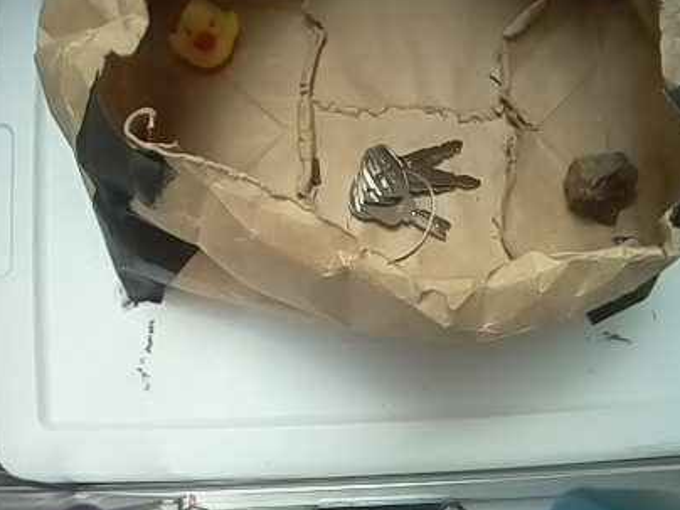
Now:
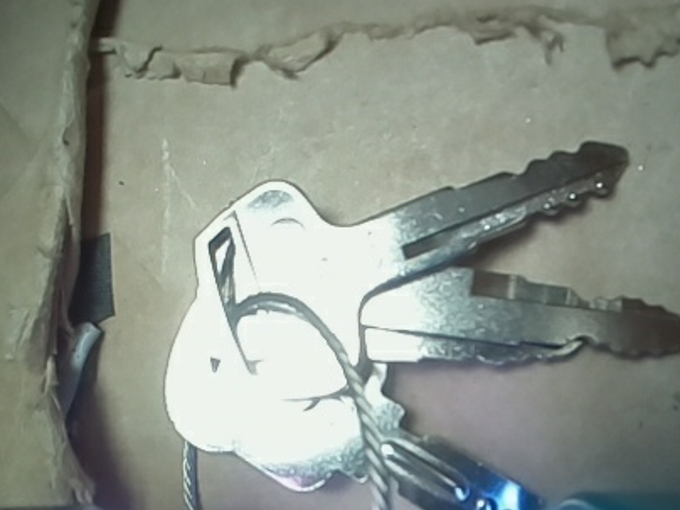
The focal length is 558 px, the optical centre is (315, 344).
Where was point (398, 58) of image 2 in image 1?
[406, 115]
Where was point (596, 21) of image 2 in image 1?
[454, 111]
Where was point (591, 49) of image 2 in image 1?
[453, 118]
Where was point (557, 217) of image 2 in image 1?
[448, 157]
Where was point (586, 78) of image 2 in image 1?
[452, 125]
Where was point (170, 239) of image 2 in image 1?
[341, 161]
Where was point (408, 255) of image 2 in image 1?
[415, 164]
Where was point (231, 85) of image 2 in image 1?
[357, 117]
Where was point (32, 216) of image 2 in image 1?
[290, 151]
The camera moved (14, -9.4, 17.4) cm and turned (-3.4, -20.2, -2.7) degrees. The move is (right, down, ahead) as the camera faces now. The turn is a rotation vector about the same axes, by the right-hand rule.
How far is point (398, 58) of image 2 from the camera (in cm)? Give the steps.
In image 1: (406, 115)
Lens distortion: small
Without the rotation = (406, 115) rotated by (3.4, 20.2, 2.7) degrees = (651, 50)
Shift in x = 651 - 398 = 253 px
Pixels from centre = 651 - 315 = 336 px
Depth = (focal length * move right - pixels from centre * move ahead) / shift = (558 * 14 - 336 * 17.4) / 253 = (7812 - 5846.4) / 253 = 1965.6 / 253 = 7.8 cm
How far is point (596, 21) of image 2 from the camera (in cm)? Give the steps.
In image 1: (454, 111)
Lens distortion: too large to triangulate
Depth by eye: about 6.8 cm
